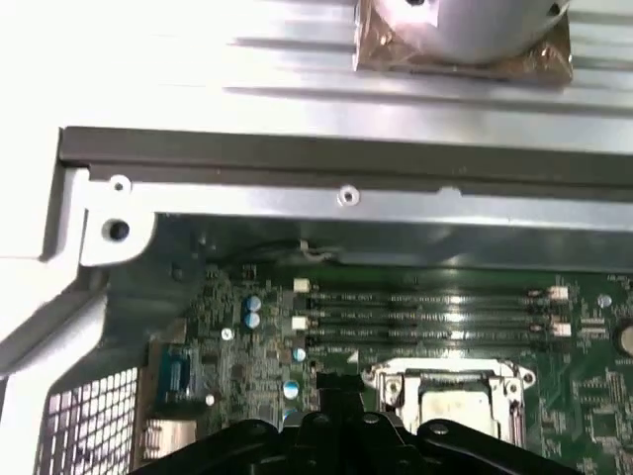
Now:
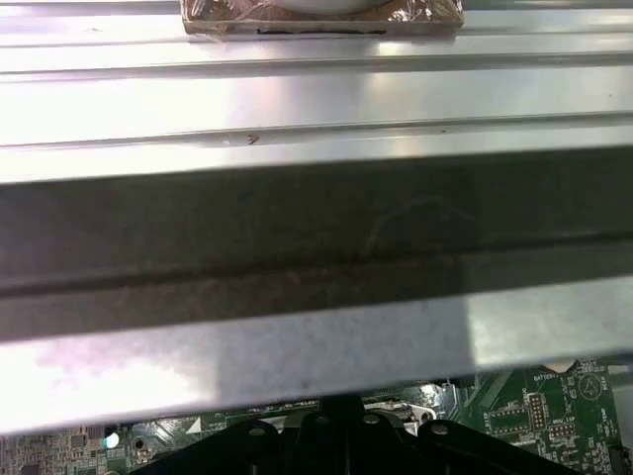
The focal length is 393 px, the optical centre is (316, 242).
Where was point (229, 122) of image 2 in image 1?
[384, 137]
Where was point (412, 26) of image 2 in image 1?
[531, 77]
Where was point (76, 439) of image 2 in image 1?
[269, 353]
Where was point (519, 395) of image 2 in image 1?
[602, 372]
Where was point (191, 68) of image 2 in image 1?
[358, 94]
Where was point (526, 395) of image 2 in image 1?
[608, 373]
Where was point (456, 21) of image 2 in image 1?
[566, 76]
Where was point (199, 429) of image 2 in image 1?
[356, 360]
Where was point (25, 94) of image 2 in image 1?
[241, 101]
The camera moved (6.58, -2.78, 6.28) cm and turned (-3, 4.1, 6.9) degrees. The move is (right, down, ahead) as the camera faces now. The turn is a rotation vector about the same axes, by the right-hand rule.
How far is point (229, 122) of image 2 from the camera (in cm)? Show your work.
Match in image 1: (384, 137)
Lens distortion: small
Without the rotation = (384, 137) rotated by (3, -4.1, -6.9) degrees = (342, 110)
Shift in x = 342 - 229 = 113 px
Pixels from centre = 342 - 316 = 26 px
Depth = (focal length × move right - pixels from centre × move ahead) / shift = (393 × 6.58 - 26 × 6.28) / 113 = (2585.94 - 163.28) / 113 = 2422.66 / 113 = 21.4 cm
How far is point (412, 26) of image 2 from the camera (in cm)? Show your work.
Match in image 1: (531, 77)
Lens distortion: small
Without the rotation = (531, 77) rotated by (3, -4.1, -6.9) degrees = (479, 35)
Shift in x = 479 - 412 = 67 px
Pixels from centre = 479 - 316 = 163 px
Depth = (focal length × move right - pixels from centre × move ahead) / shift = (393 × 6.58 - 163 × 6.28) / 67 = (2585.94 - 1023.64) / 67 = 1562.3 / 67 = 23.3 cm
